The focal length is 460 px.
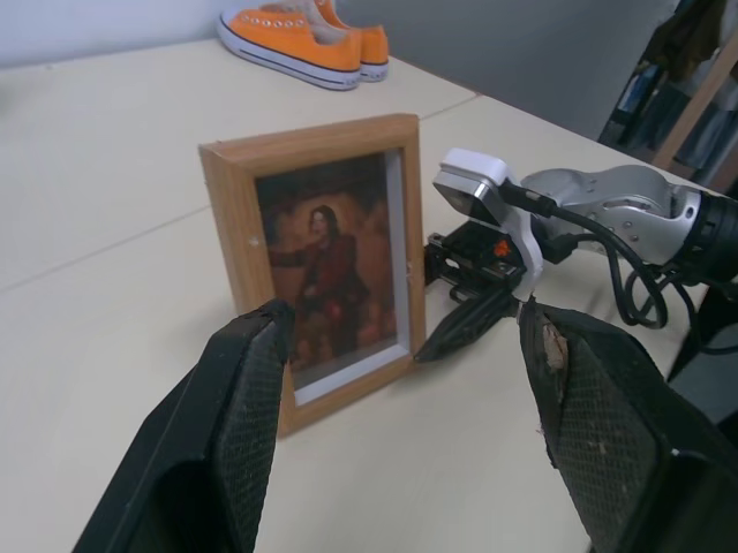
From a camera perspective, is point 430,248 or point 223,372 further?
point 430,248

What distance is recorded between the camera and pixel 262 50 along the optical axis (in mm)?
646

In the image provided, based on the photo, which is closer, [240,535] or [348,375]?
[240,535]

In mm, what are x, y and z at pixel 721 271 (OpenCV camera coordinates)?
(229, -5, 290)

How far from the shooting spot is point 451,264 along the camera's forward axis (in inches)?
12.91

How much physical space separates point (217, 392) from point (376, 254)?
191mm

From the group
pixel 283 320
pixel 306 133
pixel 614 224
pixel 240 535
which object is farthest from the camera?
pixel 614 224

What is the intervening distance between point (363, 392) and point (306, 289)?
0.076 meters

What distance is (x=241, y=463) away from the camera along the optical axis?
0.068 m

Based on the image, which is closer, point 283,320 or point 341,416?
point 283,320

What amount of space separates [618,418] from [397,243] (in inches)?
7.71

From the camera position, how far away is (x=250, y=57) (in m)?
0.653

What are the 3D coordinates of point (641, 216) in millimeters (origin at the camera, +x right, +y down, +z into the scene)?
(176, -41, 290)

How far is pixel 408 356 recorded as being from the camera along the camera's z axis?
0.282 meters

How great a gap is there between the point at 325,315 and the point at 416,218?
0.239 ft

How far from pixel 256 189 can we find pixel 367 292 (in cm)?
9.0

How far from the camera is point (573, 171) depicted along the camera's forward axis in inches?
12.85

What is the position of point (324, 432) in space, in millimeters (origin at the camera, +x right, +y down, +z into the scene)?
(-24, 84, 248)

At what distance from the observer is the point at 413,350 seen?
28.2 cm

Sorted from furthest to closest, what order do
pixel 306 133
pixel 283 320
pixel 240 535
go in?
pixel 306 133
pixel 283 320
pixel 240 535

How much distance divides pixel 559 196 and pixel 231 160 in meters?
0.225

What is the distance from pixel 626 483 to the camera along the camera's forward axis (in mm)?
63

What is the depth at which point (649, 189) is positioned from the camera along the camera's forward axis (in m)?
0.295
